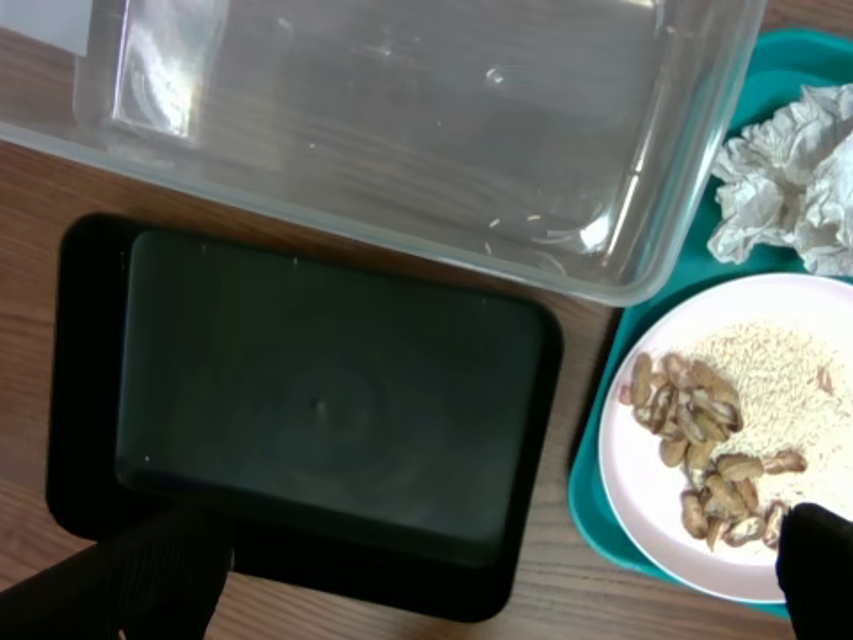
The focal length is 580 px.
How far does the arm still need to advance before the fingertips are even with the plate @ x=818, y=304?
Approximately 0.206 m
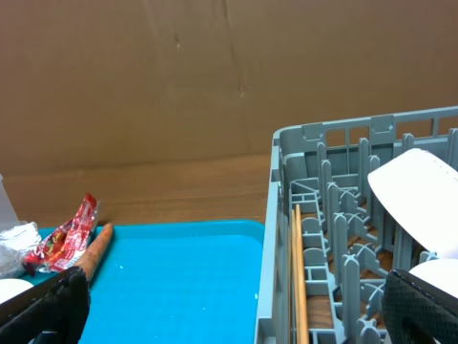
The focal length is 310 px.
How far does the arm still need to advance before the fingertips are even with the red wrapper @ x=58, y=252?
Approximately 0.264 m
